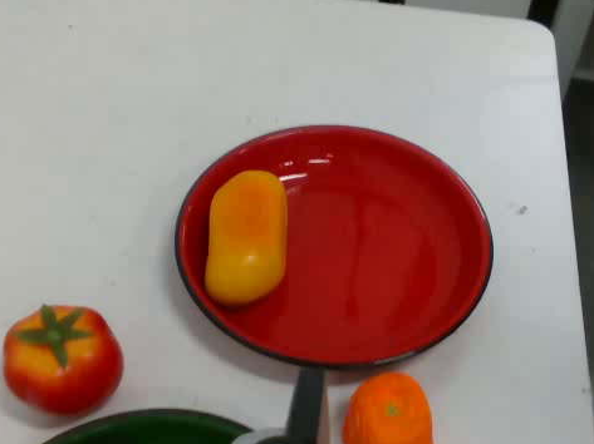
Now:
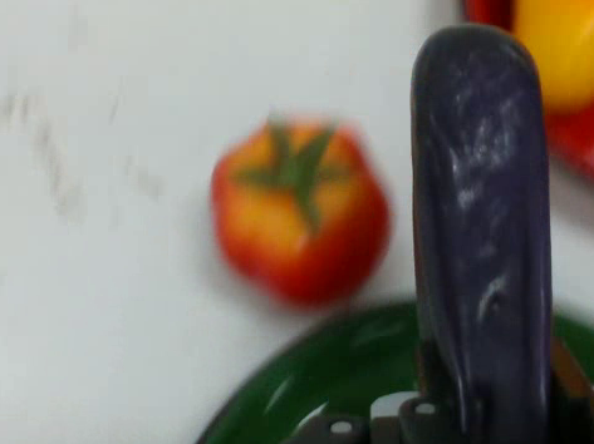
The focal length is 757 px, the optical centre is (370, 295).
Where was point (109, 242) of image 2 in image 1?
out of view
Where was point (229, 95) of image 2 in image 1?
[31, 291]
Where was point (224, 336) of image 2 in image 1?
[6, 443]
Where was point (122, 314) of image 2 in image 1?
out of view
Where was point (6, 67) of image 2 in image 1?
out of view
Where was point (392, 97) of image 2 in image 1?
[141, 295]
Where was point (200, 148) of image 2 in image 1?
[6, 323]
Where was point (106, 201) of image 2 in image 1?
out of view
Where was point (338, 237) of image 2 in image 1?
[82, 372]
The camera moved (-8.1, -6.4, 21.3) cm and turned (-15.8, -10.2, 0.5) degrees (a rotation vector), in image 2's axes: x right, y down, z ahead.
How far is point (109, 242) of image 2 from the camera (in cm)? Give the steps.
In image 1: out of view, so can't triangulate
Estimated depth ≈ 34.8 cm
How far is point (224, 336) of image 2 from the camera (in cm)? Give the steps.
In image 1: (6, 443)
Lens distortion: small
With the camera's turn undone = (6, 443) rotated by (15.8, 10.2, -0.5) degrees = (165, 231)
Shift in y = 231 - 336 = -105 px
Pixels from centre = 231 - 295 = -64 px
Depth = (focal length · move down - pixels from centre · move ahead) / shift = (757 · (-6.4) - (-64) · 21.3) / (-105) = (-4844.8 - (-1363.2)) / (-105) = -3481.6 / (-105) = 33.2 cm
